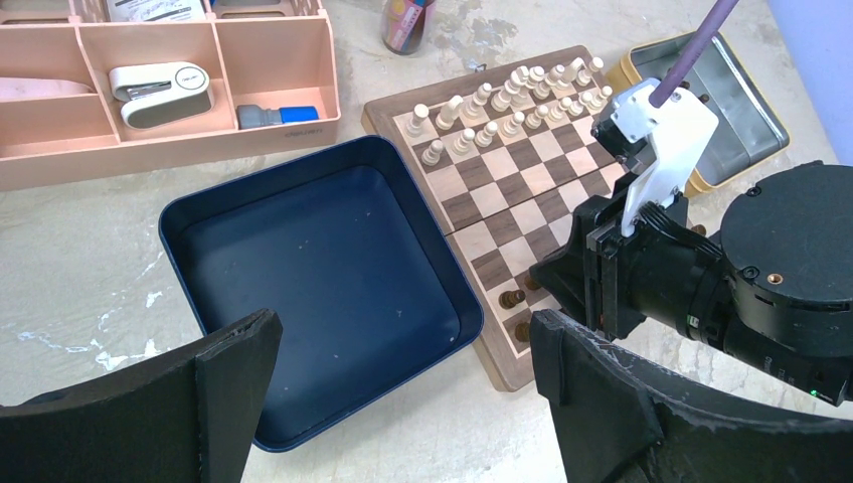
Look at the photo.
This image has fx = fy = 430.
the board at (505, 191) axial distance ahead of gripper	9.2 inches
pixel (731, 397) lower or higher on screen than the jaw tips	lower
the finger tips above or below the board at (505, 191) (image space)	below
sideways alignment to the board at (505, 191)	3.0 inches right
